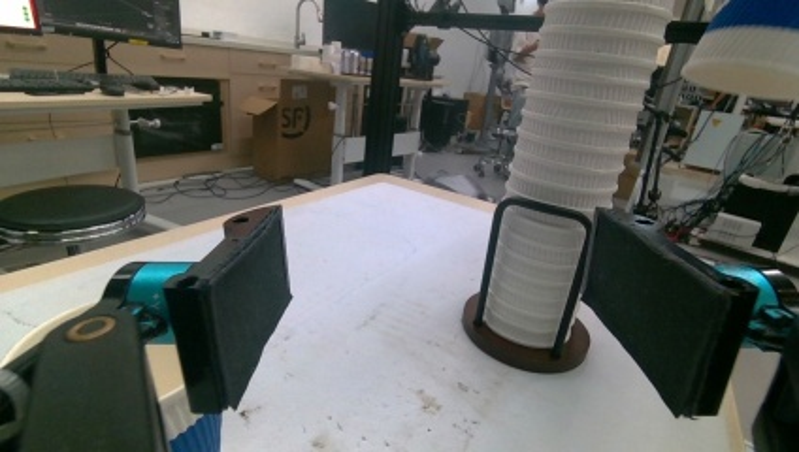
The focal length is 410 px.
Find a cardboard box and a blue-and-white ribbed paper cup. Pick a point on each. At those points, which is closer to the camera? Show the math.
Cardboard box: pixel (293, 117), depth ≈ 255.2 cm
Blue-and-white ribbed paper cup: pixel (745, 59), depth ≈ 23.9 cm
Comparison: 23.9 < 255.2
Closer: blue-and-white ribbed paper cup
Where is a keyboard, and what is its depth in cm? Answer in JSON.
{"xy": [31, 87], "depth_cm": 118.6}
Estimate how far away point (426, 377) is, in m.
0.296
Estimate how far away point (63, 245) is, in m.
0.951
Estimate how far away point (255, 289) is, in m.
0.079
